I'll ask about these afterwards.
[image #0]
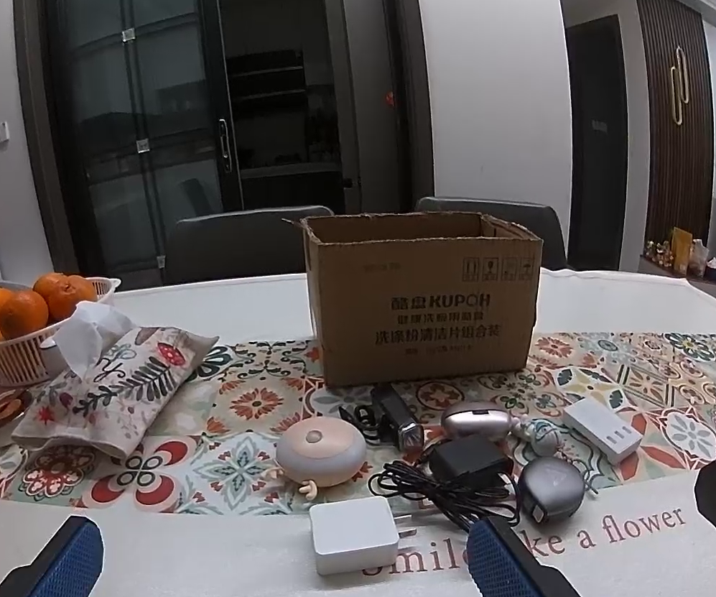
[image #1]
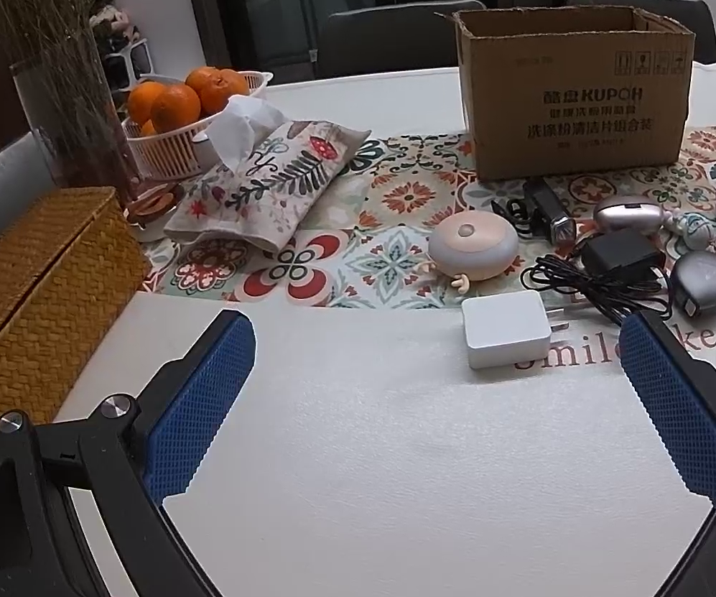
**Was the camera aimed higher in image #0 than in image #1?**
yes

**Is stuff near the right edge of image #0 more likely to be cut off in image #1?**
yes

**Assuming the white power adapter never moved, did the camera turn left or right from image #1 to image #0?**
right

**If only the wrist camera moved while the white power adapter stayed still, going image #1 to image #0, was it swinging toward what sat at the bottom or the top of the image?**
the top

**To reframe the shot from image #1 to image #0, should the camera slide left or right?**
right

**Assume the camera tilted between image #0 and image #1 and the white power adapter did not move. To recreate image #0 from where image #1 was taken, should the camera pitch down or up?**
up

